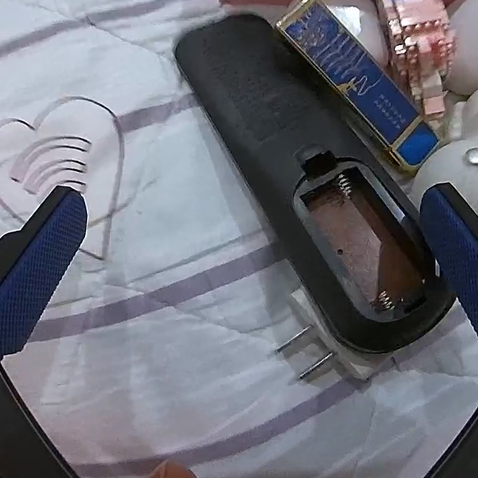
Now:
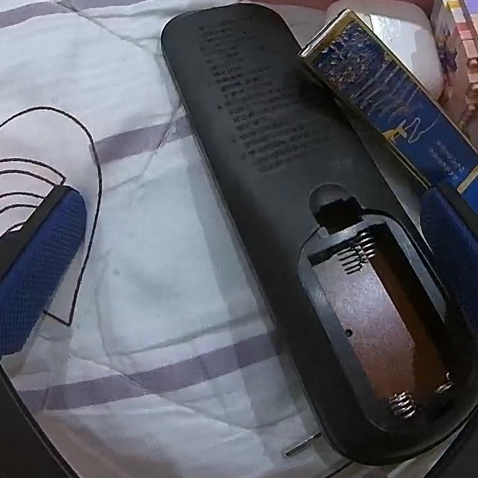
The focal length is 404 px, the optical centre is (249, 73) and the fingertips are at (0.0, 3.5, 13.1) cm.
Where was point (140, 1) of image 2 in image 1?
[144, 13]
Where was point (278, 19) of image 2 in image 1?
[258, 20]
